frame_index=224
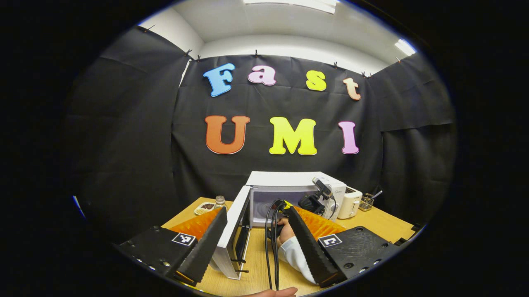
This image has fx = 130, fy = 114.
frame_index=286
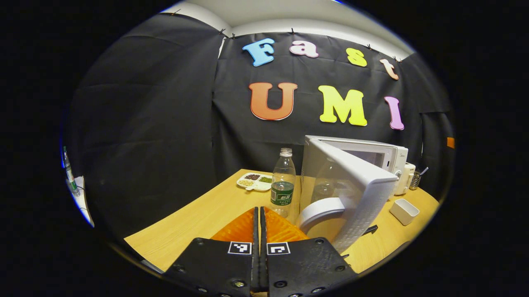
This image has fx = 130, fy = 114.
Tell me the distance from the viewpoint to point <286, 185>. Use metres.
0.309
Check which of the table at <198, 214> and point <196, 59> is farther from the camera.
point <196, 59>
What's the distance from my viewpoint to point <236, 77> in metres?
0.755
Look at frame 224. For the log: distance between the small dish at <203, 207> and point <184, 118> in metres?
0.671
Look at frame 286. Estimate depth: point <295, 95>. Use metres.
0.750
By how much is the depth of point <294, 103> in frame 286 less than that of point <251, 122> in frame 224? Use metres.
0.122
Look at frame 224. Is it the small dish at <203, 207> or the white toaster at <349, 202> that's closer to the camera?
white toaster
